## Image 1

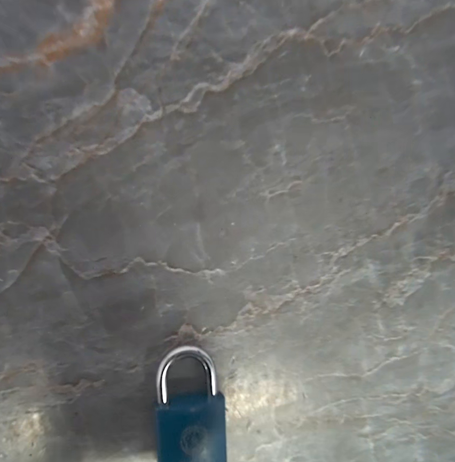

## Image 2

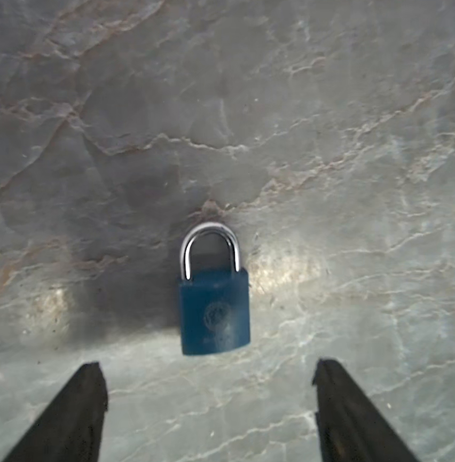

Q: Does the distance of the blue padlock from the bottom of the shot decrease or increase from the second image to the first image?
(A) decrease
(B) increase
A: (A)
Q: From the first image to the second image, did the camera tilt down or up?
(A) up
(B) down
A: (B)
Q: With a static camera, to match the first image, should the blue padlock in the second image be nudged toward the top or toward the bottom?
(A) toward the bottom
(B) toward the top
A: (A)
